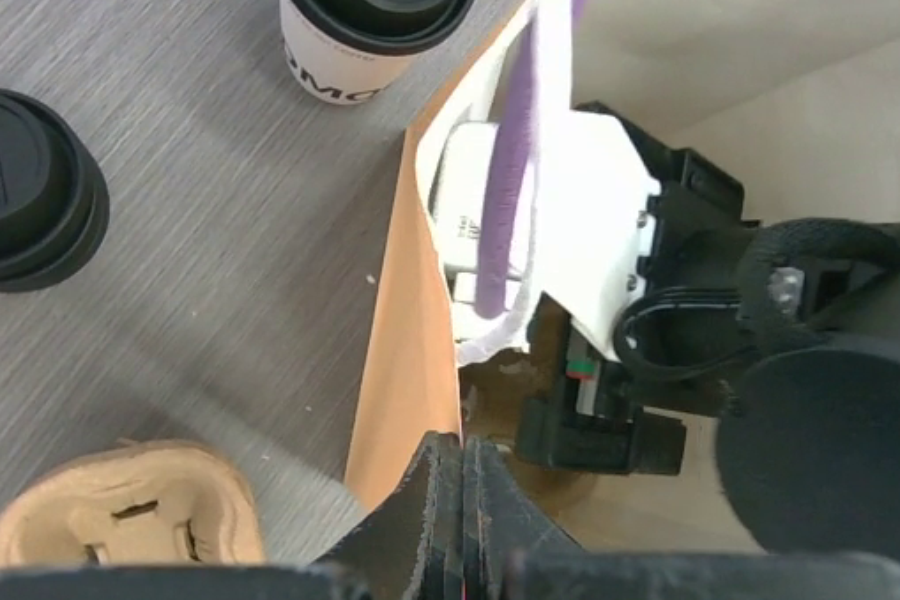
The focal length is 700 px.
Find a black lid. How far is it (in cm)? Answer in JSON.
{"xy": [7, 197], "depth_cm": 29.2}
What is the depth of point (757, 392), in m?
0.14
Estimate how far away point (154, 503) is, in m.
0.34
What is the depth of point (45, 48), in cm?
34.0
